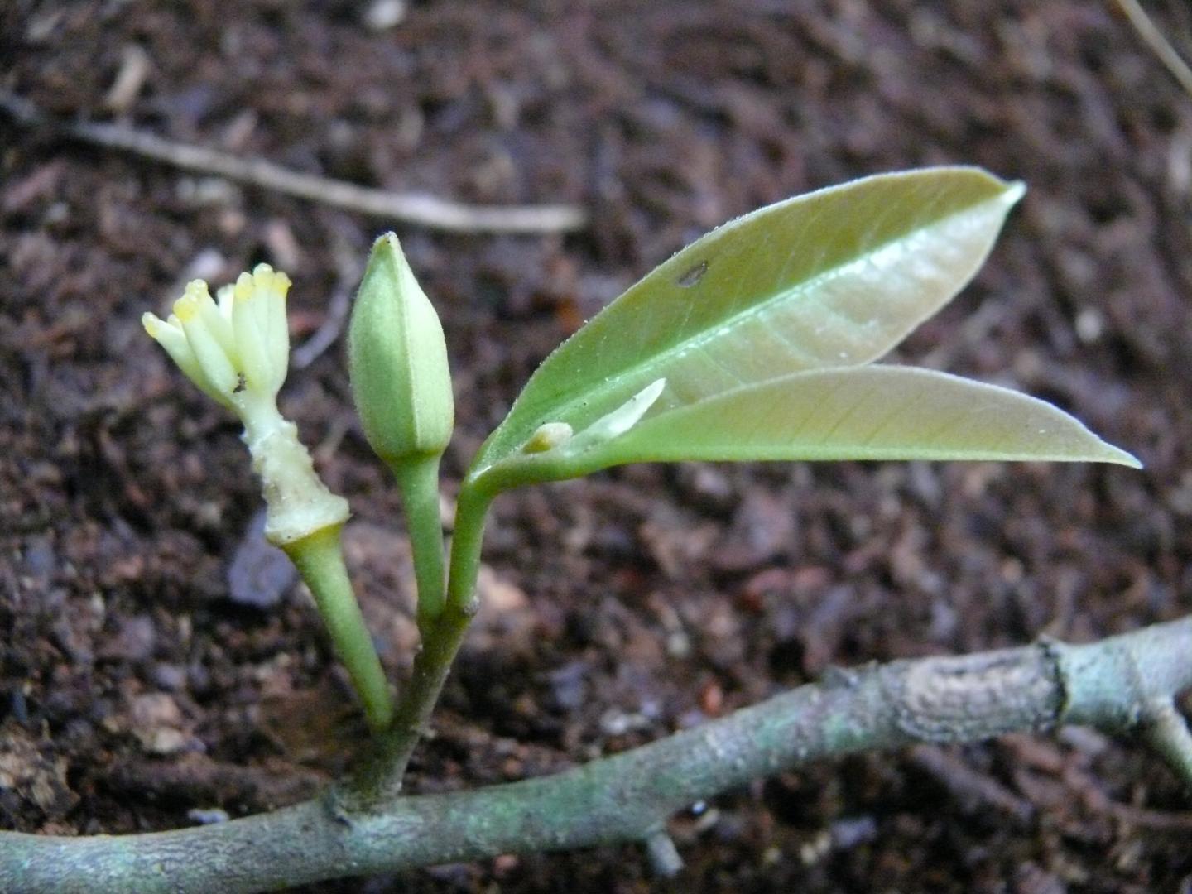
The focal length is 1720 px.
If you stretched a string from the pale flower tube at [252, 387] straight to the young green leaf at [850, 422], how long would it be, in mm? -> 40
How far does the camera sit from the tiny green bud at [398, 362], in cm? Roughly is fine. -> 11
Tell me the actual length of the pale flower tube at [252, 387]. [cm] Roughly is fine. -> 2
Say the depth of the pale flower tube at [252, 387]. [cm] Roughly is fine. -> 12
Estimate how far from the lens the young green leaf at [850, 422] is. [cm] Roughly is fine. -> 11
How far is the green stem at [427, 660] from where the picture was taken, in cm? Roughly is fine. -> 12
